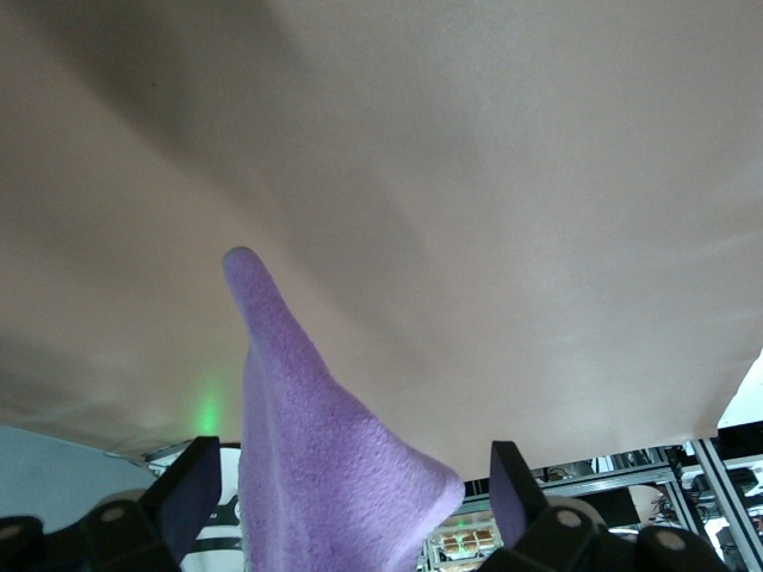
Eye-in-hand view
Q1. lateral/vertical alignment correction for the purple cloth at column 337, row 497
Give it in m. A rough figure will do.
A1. 0.01 m left / 0.01 m down

